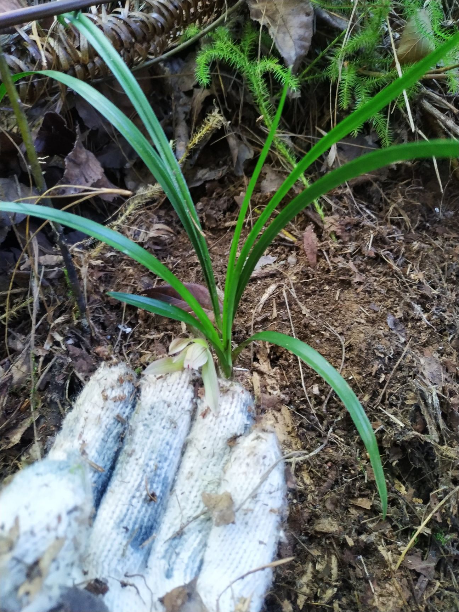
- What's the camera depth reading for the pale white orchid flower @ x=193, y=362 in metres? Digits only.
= 0.169
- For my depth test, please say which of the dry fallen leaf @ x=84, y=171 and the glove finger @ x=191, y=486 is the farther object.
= dry fallen leaf
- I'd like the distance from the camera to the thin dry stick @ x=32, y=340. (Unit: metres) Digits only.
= 0.196
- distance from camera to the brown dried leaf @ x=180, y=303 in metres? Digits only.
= 0.198
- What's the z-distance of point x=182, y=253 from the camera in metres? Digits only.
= 0.229
